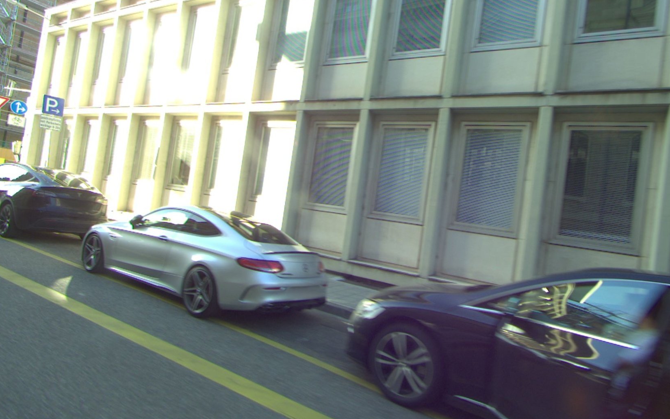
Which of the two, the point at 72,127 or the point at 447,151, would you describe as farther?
the point at 72,127

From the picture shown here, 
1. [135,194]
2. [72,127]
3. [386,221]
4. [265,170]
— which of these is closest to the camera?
[386,221]

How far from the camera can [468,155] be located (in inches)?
331

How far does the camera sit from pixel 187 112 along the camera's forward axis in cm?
1301

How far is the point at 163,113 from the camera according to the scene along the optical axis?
44.7 feet

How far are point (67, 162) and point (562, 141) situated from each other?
17.9 meters

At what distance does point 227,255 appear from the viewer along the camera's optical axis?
5159 mm

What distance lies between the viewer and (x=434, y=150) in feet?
28.9

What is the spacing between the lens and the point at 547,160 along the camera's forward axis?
724cm

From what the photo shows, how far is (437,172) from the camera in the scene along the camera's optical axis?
27.4 feet

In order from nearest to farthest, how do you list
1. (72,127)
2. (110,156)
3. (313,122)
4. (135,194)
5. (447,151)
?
(447,151) → (313,122) → (135,194) → (110,156) → (72,127)

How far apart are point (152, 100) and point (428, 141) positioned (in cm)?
1060

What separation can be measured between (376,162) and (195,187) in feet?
20.2

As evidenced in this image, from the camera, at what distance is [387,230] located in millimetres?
9217

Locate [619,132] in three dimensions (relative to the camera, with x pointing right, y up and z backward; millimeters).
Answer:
(5104, 1317, -6982)

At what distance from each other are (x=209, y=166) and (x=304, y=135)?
150 inches

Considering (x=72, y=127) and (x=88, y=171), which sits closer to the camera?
(x=88, y=171)

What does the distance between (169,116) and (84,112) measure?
5.37 m

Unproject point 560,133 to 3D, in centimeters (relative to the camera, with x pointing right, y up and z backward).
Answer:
(429, 140, -745)

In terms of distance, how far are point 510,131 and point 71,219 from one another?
378 inches

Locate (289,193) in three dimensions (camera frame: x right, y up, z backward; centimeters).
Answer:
(-115, 40, -1043)

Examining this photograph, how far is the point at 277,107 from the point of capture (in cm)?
1090

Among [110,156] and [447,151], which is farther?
[110,156]
